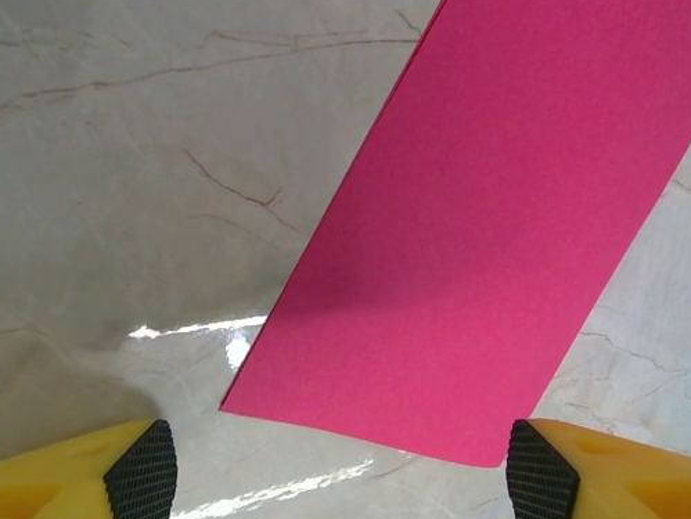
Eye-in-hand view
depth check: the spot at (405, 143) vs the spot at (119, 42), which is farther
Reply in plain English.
The spot at (405, 143) is the farther one.

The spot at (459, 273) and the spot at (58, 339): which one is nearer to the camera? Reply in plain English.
I'd say the spot at (58, 339).

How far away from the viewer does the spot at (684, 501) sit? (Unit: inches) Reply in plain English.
Roughly 2.8 in from the viewpoint.

